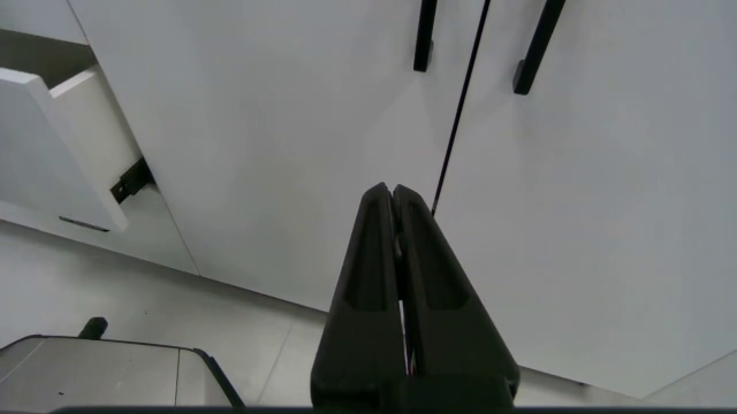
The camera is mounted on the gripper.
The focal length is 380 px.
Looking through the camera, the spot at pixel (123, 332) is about 73.9 cm away.
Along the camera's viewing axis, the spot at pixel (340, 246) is 52.1 cm out.
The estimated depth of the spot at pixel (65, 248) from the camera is 85.8 cm.
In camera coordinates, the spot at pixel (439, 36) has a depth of 29.3 cm.
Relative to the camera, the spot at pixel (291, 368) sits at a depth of 70.7 cm.
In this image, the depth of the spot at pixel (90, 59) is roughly 42.3 cm.
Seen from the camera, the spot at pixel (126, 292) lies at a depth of 79.4 cm.
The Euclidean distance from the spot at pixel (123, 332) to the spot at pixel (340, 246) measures 53.0 cm.
